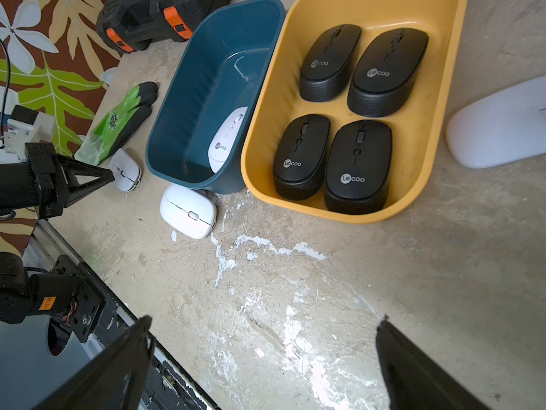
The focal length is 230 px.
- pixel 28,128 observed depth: 302 mm
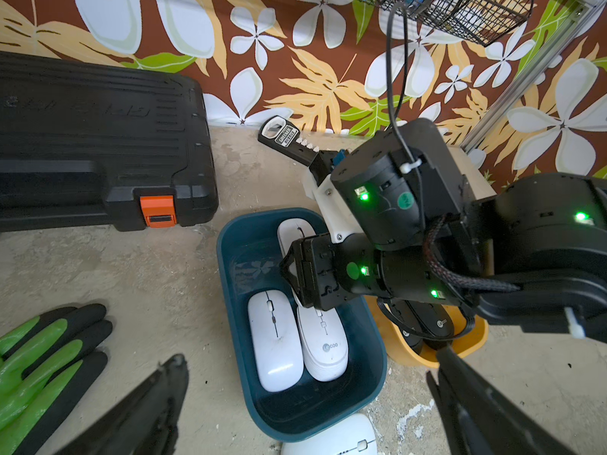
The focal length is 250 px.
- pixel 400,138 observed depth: 139 mm
